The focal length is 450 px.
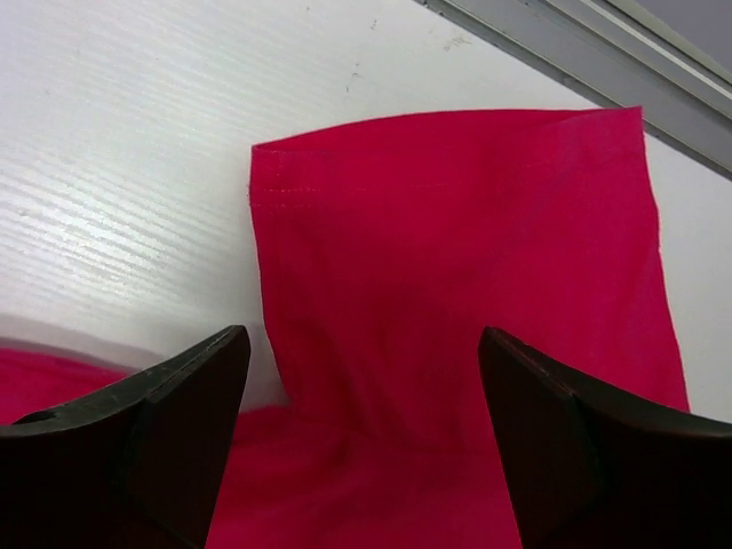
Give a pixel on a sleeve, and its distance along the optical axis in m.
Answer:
(458, 263), 0.194 m

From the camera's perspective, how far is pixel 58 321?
0.154m

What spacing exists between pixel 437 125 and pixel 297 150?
0.062 m

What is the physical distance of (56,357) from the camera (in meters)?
0.153

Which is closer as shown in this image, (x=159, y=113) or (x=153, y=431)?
(x=153, y=431)

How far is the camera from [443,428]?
7.44 inches

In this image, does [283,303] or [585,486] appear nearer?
[585,486]

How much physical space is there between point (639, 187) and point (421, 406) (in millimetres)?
155

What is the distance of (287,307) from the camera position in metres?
0.174

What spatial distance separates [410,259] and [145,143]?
11.0cm

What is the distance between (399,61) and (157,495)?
0.590ft

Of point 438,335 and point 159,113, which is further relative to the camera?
point 438,335

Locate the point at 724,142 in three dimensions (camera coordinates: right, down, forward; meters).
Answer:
(0.205, -0.074, 0.252)

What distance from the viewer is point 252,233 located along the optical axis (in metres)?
0.173

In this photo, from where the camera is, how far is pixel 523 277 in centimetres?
20.4

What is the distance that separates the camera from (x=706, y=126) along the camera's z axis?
0.248 metres

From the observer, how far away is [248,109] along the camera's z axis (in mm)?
174

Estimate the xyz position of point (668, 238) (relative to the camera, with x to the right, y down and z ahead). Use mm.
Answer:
(159, -18, 231)

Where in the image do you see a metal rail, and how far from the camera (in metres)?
(573,46), 0.220 metres
